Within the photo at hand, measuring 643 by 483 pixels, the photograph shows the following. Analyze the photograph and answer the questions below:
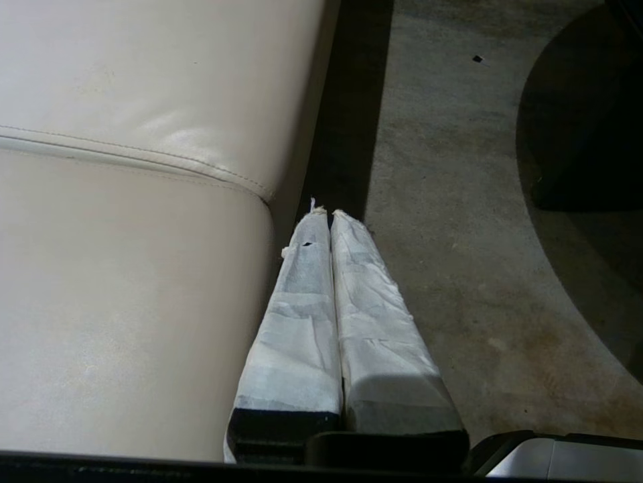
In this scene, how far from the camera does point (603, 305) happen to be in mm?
763

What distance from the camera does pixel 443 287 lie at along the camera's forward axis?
0.746 m

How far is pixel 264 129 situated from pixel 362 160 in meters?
0.526

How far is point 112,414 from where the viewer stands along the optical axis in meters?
0.232

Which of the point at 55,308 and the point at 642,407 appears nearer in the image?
the point at 55,308

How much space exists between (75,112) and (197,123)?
9.5cm

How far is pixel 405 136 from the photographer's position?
86.2cm

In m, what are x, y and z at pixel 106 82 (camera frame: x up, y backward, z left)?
(0.125, -0.327, 0.169)

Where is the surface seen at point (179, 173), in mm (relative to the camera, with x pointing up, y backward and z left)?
(49, -305, 103)

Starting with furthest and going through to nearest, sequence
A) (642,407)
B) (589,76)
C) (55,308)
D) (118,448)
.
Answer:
(589,76), (642,407), (55,308), (118,448)

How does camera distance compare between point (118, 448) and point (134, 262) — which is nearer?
point (118, 448)

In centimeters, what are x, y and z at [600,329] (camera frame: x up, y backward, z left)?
(-14.6, -74.6, -45.8)

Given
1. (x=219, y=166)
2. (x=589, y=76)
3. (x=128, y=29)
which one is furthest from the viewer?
(x=589, y=76)

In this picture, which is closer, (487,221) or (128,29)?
(128,29)

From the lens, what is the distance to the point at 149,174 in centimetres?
30.3

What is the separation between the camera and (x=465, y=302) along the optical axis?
73.9cm

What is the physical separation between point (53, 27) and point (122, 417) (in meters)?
0.321

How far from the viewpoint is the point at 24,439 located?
222 millimetres

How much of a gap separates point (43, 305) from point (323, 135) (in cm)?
66.7

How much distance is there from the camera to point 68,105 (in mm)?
317

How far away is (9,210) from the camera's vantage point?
0.280 metres

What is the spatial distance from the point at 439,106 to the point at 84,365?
82.8cm

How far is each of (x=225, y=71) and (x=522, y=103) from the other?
756mm
